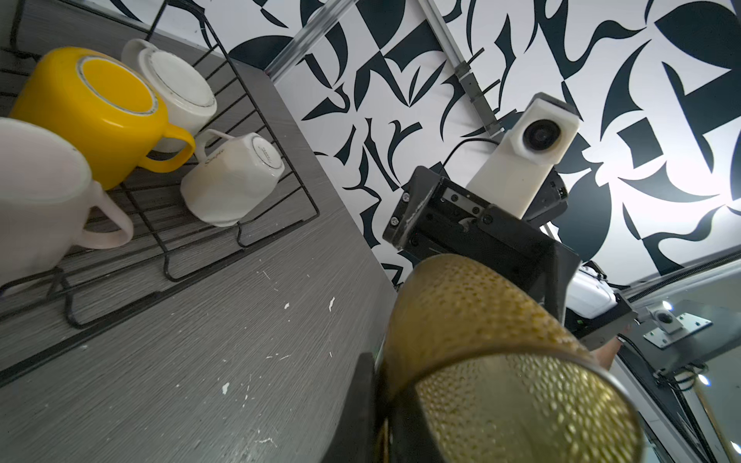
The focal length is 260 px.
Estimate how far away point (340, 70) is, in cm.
74.4
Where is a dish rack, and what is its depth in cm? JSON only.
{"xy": [101, 286], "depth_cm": 24.6}
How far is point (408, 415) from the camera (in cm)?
6.3
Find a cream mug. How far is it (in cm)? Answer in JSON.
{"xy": [232, 179], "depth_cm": 30.9}
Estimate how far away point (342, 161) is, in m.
0.805
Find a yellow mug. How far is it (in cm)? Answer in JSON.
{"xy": [83, 97], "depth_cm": 19.3}
